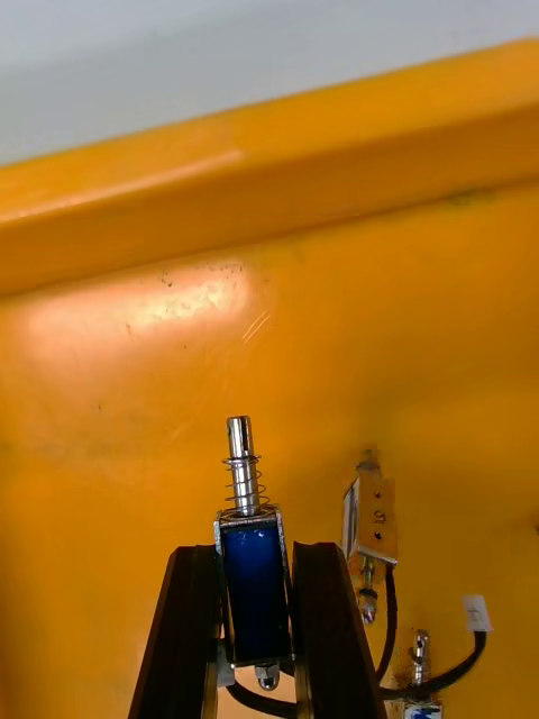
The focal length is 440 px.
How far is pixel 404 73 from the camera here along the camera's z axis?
0.10 m

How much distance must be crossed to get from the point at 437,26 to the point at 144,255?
0.466 ft

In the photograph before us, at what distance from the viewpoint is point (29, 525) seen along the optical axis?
0.18 m

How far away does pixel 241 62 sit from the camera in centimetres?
17.2

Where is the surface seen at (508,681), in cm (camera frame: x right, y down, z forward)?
(9.9, 13.2, 17.3)

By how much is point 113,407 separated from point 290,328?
78 millimetres

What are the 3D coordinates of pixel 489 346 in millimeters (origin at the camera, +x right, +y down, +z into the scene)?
(89, -1, 169)

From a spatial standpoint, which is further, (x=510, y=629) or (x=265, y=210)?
(x=510, y=629)

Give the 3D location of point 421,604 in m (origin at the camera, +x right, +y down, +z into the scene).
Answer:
(0.065, 0.102, 0.174)

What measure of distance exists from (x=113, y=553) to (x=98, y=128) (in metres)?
0.17

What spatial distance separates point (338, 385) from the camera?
0.568 ft

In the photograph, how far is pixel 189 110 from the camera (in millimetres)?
174

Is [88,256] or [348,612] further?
[88,256]

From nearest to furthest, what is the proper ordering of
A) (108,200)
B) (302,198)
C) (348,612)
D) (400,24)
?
(348,612)
(108,200)
(302,198)
(400,24)

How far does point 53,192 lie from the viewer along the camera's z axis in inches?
4.28

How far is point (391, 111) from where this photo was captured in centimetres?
10.3

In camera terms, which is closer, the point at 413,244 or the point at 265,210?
the point at 265,210

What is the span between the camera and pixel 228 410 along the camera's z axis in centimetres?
17.6

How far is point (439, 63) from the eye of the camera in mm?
101

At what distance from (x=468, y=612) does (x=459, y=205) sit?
0.524 ft

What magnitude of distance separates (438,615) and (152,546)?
118 mm

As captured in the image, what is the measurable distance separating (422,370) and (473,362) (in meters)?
0.02

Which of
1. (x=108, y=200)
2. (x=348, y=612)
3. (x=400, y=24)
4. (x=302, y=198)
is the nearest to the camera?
(x=348, y=612)
